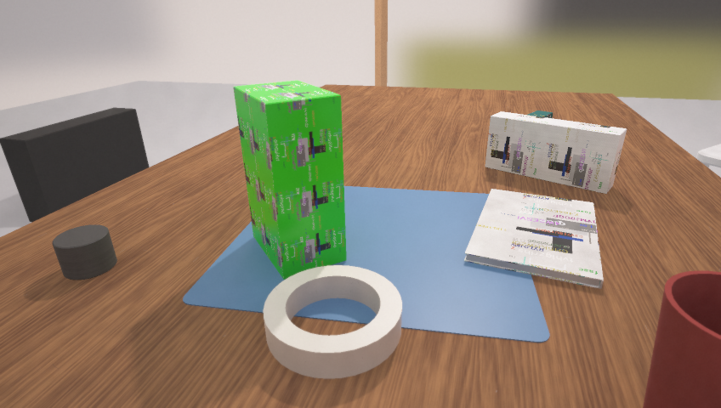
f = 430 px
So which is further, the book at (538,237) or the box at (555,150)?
The box.

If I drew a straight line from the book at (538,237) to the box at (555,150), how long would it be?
About 210 millimetres.

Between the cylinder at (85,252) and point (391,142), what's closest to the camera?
The cylinder at (85,252).

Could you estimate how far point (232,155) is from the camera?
About 775 millimetres.

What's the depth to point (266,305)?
About 344 millimetres.

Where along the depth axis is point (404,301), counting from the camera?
About 385 millimetres.

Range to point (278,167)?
About 372 millimetres.

